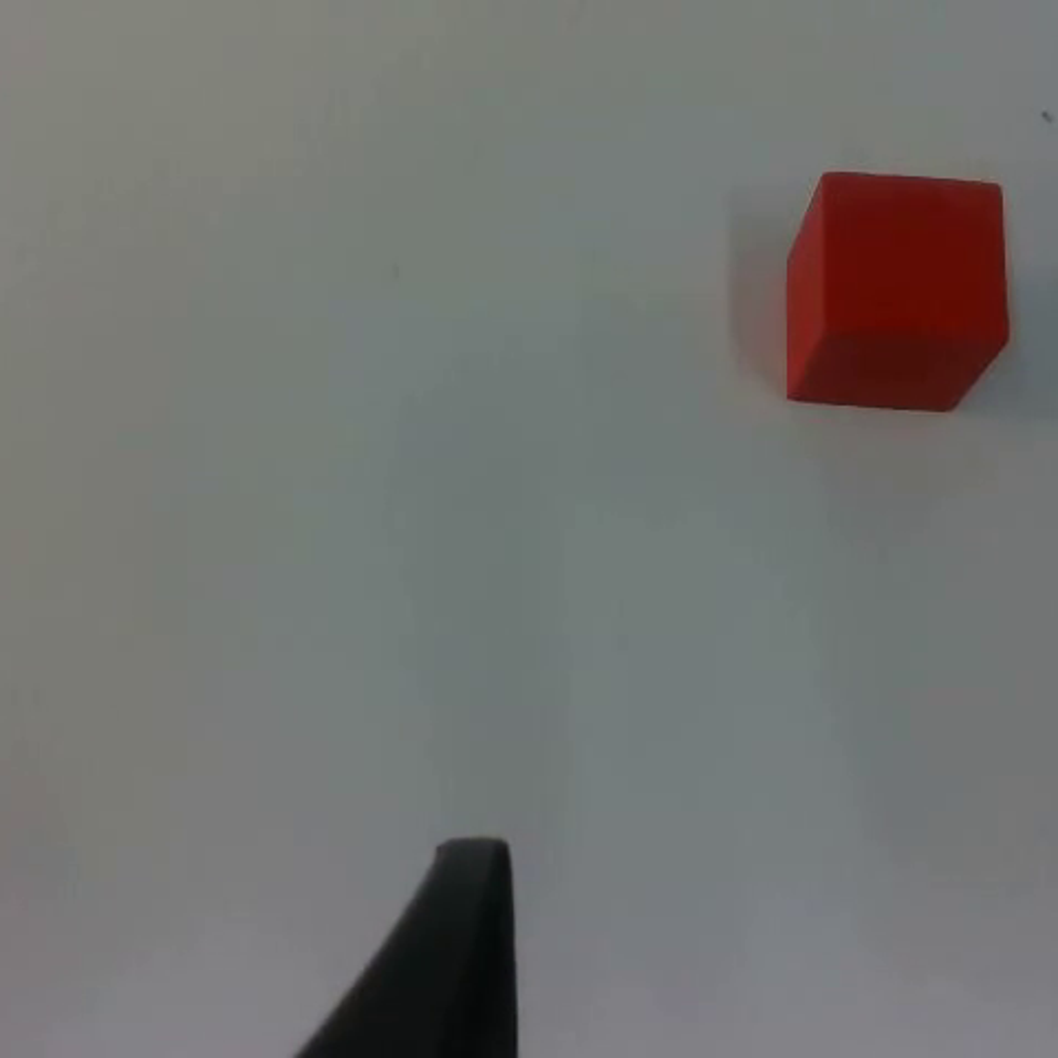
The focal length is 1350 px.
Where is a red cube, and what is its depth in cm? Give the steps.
Position in the image: (895, 281)
Opposite edges: (895, 406), (900, 177)
Size in the image = sqrt((900 - 895)**2 + (406 - 177)**2) = 229 px
Physical size ~ 6.3 cm
Distance = focal length * physical size / size in the image = 1350 * 6.3 / 229 = 37.1 cm
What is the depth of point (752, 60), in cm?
43.2
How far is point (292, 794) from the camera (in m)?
0.353
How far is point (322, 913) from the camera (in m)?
0.344
